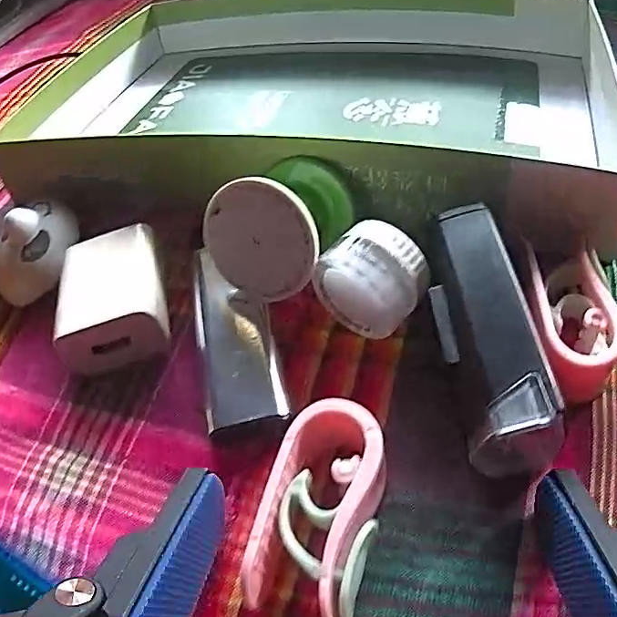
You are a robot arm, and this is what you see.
Scanning the photo from top to bottom, do you reach the pink clip after the metal bar?
Options: yes | no
yes
Which side of the photo, top or bottom, should a crop start from so that the white charger disappears before the pink clip?
Options: bottom | top
top
If a robot told to pick up whichever of the white charger or the metal bar is on the right grabbed the wrong one, which did it grab?
Options: the white charger | the metal bar
the white charger
Which way should a wrist camera swing, left or right, to re-center its view from the pink clip to the white charger?
Options: left | right
left
Is the black lighter-like case at [498, 335] closer to the image's left edge than to its right edge?
Options: yes | no
no
